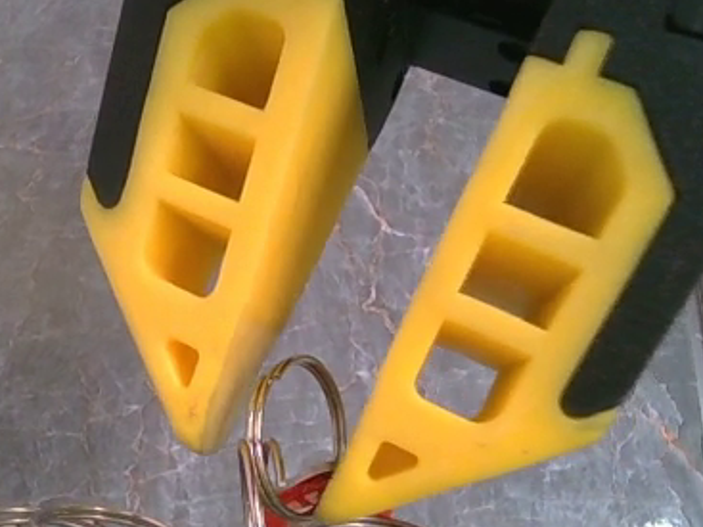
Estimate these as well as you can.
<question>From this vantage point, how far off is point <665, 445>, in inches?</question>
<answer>~12 in</answer>
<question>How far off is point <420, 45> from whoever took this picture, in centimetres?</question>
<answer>~14 cm</answer>
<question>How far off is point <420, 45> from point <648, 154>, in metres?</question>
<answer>~0.06 m</answer>
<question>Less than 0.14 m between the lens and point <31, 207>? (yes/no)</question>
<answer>no</answer>
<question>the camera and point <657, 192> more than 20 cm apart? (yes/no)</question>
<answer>no</answer>
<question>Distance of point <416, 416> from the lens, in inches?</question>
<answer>~4 in</answer>
